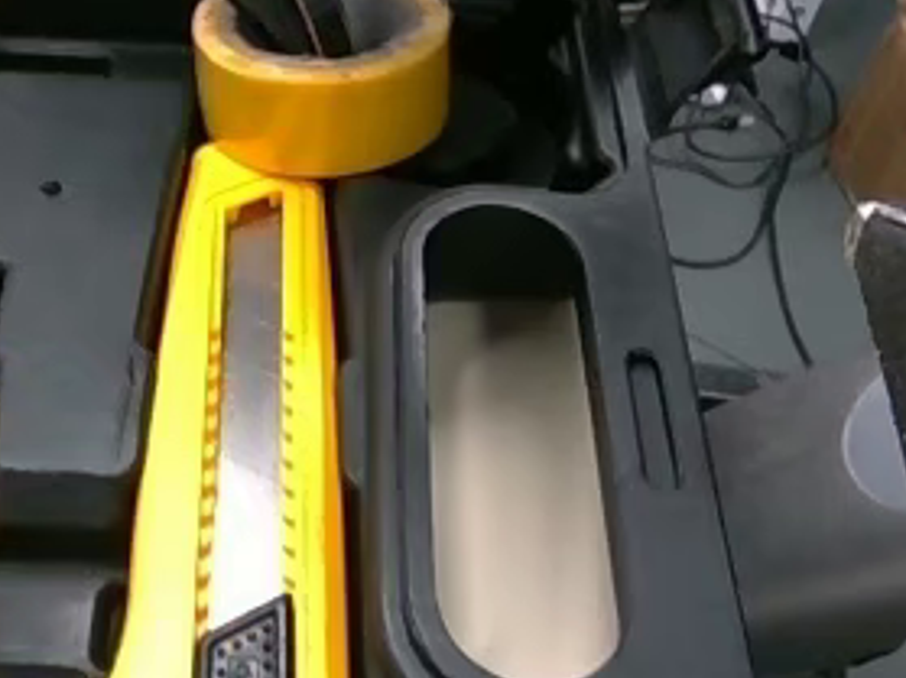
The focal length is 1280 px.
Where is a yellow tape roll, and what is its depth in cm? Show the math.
Location: (284, 115)
Edge pixels: (200, 82), (446, 57)
Span in the image = sqrt((446 - 200)**2 + (82 - 57)**2) = 247 px
Physical span ~ 4.3 cm
Depth = focal length * physical span / span in the image = 1280 * 4.3 / 247 = 22.3 cm
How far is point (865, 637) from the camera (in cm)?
40.0
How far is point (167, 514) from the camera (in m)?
0.182
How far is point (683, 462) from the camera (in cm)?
18.3
